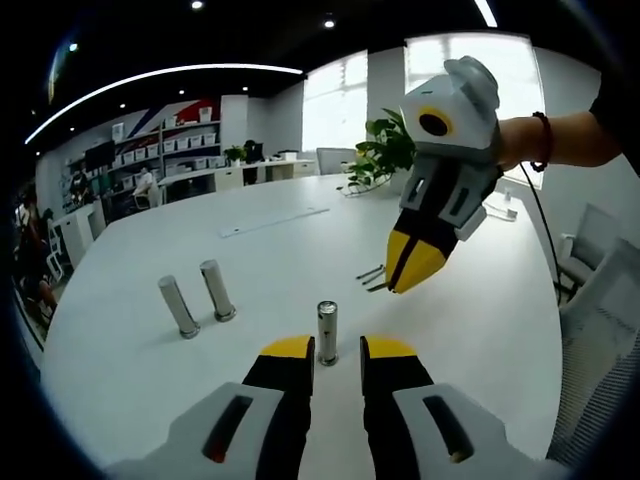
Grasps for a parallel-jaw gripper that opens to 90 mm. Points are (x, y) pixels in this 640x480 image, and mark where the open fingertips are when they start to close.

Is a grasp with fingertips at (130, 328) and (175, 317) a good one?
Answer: No

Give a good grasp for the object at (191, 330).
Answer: [[157, 314], [198, 298]]

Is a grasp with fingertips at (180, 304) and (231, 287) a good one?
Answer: No

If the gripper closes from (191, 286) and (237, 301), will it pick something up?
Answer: Yes

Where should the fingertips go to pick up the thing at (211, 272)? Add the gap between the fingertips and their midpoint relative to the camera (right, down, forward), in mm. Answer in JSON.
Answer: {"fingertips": [[191, 298], [242, 282]], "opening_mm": 58, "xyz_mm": [-117, 48, 186]}

